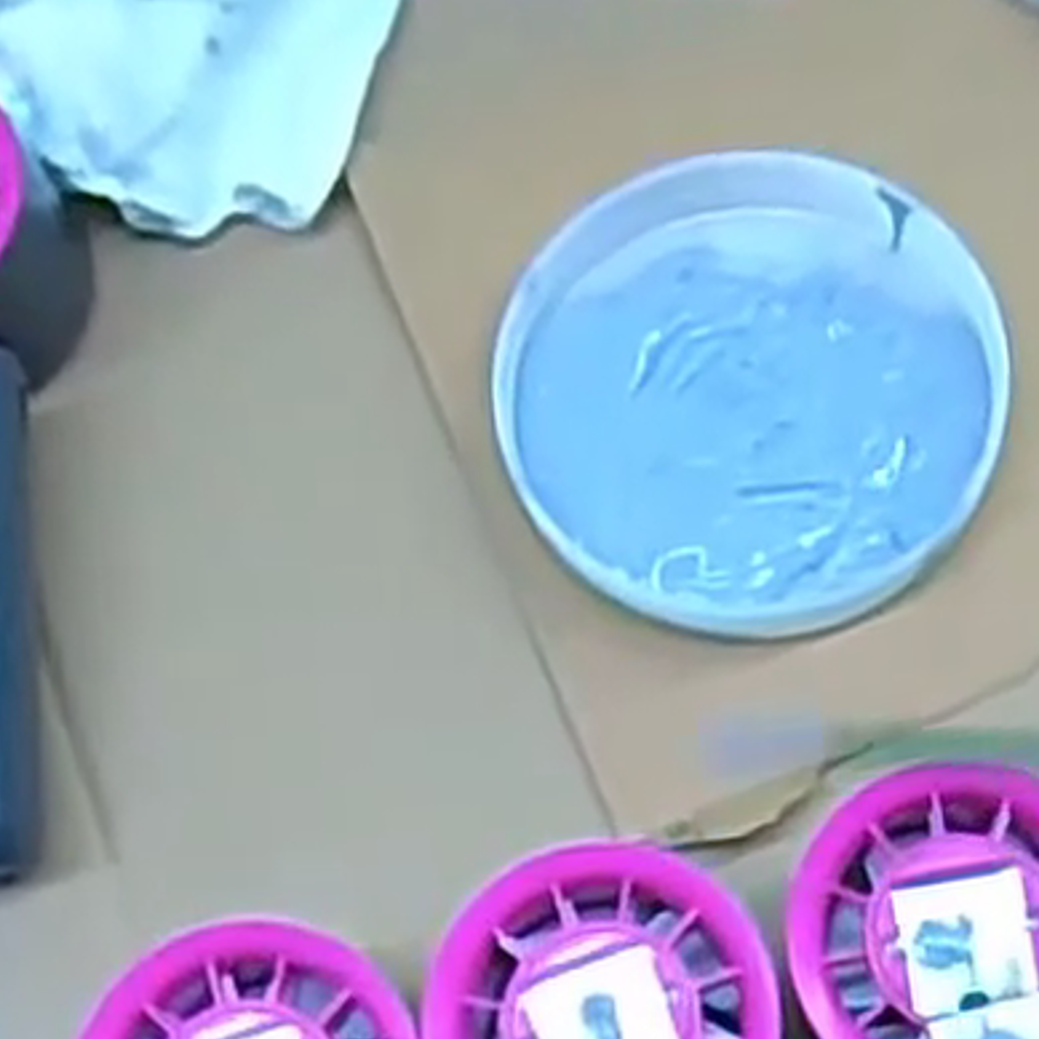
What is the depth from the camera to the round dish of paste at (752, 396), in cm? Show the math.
Edge pixels: (492, 393), (1012, 393)
True size across the view ~ 10.6 cm
Apparent size = 1012 - 492 = 520 px
Focal length ~ 2020 px
Distance from the camera = focal length * true size / apparent size = 2020 * 10.6 / 520 = 41.2 cm
